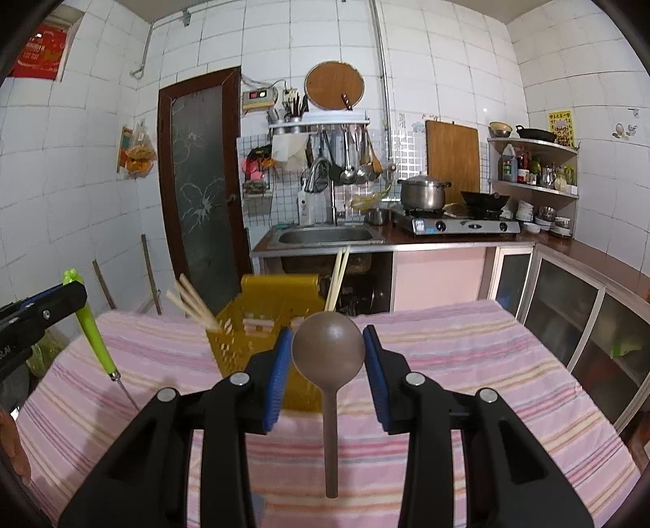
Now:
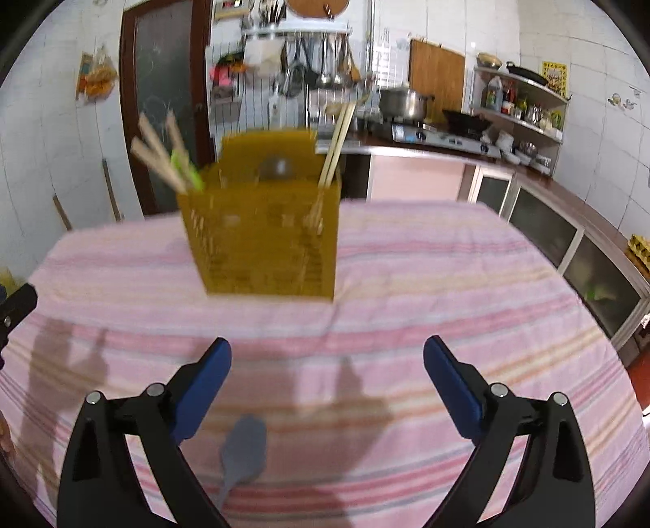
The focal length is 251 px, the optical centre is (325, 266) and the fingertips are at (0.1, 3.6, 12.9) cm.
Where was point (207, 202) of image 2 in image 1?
[230, 339]
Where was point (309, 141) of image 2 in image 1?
[312, 285]
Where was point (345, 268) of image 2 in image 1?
[348, 387]
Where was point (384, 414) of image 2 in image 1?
[355, 504]
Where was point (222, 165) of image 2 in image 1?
[244, 299]
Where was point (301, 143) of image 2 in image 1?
[306, 286]
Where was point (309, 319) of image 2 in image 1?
[309, 431]
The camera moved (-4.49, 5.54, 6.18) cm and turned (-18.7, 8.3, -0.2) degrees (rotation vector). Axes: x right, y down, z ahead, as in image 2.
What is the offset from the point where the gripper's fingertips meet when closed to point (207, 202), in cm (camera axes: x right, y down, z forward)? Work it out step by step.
In image 1: (230, 339)
Lens distortion: too large to triangulate
Depth: about 19.8 cm
Right of the camera: about -10.4 cm
Down from the camera: about -5.7 cm
Offset = (right, down, depth) - fingertips = (-10.4, -5.7, 19.8) - (0.1, 3.6, 12.9) = (-10.5, -9.3, 6.9) cm
Would the fingertips close on that exact spot? no
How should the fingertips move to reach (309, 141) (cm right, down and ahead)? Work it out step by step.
In image 1: (312, 285)
Lens distortion: too large to triangulate
Depth: about 23.7 cm
Right of the camera: about -1.7 cm
Down from the camera: about -13.1 cm
Offset = (right, down, depth) - fingertips = (-1.7, -13.1, 23.7) - (0.1, 3.6, 12.9) = (-1.8, -16.7, 10.8) cm
Would the fingertips close on that exact spot? no
